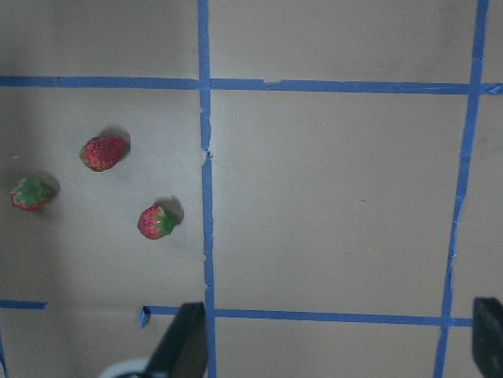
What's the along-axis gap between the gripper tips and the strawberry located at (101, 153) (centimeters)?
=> Roughly 23 cm.
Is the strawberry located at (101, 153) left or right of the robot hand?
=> Left.
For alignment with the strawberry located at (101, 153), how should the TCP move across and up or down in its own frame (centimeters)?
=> Left 19 cm, up 3 cm.
